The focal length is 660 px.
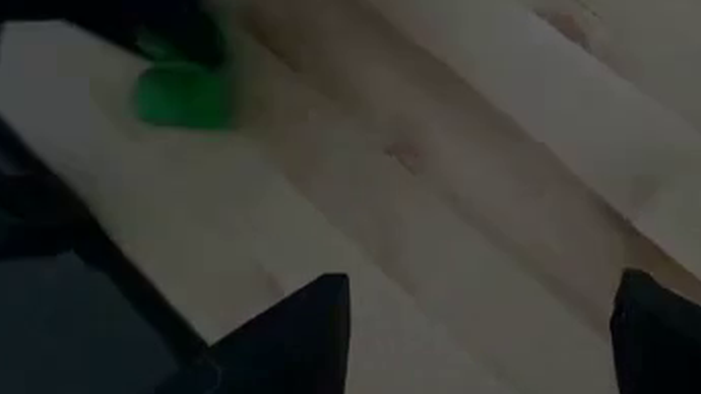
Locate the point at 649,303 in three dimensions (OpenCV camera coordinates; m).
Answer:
(0.041, 0.015, 0.087)

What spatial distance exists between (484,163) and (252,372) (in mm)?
238

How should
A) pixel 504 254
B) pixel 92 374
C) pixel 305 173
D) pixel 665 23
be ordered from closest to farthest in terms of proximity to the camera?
pixel 665 23 → pixel 504 254 → pixel 305 173 → pixel 92 374

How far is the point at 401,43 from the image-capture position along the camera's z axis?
313 mm

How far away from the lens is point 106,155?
0.405m

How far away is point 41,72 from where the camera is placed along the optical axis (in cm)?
42.9

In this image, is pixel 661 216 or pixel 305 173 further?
pixel 305 173

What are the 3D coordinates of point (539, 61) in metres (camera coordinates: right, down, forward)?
(0.083, -0.059, 0.282)

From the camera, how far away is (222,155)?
0.365 m

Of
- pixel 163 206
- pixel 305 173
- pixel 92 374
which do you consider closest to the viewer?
pixel 305 173

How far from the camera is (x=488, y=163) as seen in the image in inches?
11.61

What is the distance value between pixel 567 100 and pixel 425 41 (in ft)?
0.239

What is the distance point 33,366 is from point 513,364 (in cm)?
31.0

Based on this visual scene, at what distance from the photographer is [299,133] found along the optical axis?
13.44 inches

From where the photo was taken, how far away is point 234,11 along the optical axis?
1.173 feet

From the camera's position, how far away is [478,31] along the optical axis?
0.294 m

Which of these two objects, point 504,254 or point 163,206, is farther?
point 163,206

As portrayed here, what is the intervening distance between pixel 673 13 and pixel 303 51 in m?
0.176

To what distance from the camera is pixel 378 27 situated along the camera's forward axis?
0.318 m

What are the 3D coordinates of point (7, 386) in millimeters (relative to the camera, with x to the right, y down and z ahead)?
(-221, 123, 453)

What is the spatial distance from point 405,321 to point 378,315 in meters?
0.014

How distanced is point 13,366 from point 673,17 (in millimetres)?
437

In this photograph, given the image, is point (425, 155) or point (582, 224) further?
point (425, 155)
